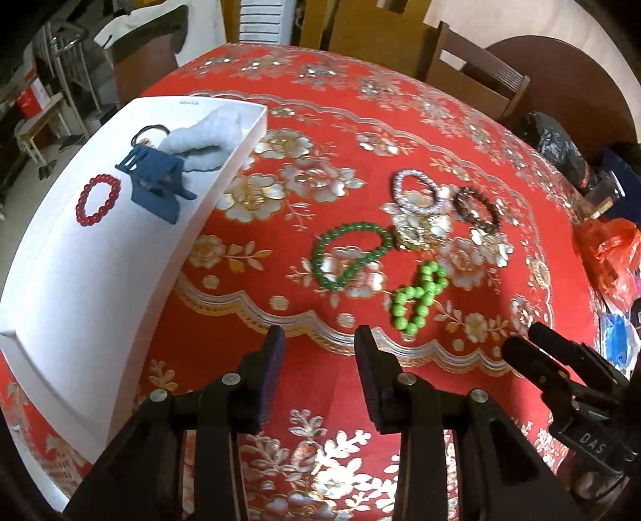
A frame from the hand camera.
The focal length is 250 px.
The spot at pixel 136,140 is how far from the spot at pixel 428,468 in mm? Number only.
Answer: 354
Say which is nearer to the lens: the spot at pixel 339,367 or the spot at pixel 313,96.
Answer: spot at pixel 339,367
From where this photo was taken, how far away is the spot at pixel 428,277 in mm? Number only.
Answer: 190
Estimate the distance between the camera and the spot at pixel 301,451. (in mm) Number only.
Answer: 130
